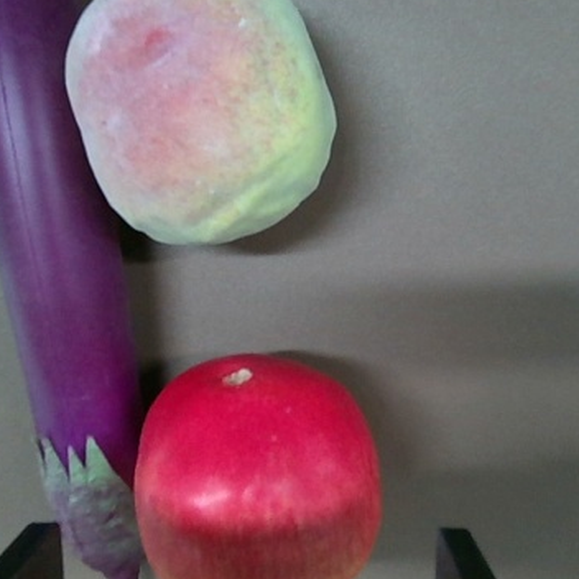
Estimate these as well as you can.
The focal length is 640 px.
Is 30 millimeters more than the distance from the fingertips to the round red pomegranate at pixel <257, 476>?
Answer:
yes
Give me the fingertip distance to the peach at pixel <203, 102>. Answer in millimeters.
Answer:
about 111 millimeters
